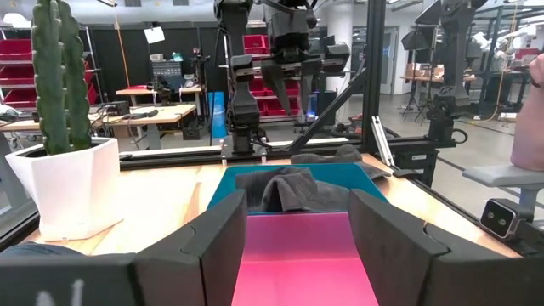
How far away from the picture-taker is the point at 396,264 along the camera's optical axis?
72mm

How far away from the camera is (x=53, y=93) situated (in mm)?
416

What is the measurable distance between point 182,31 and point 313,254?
4.65m

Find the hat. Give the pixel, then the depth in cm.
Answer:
[292, 187], 38.1 cm

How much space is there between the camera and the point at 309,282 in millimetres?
332

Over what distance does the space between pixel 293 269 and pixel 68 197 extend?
364mm

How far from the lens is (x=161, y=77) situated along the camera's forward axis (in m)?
3.50

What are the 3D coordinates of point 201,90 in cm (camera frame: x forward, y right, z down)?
(354.4, -94.5, -84.4)

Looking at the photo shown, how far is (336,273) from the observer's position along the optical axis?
34.5 centimetres

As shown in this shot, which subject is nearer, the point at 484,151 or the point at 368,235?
the point at 368,235

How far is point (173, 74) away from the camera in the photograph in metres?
3.53

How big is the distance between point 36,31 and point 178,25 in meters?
4.37

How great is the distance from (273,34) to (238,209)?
375mm

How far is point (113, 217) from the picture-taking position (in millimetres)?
482

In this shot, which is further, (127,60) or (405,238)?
(127,60)

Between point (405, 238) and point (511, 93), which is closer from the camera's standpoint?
point (405, 238)

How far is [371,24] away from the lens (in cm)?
73.2

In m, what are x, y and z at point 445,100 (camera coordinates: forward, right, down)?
(0.785, 0.493, -0.159)
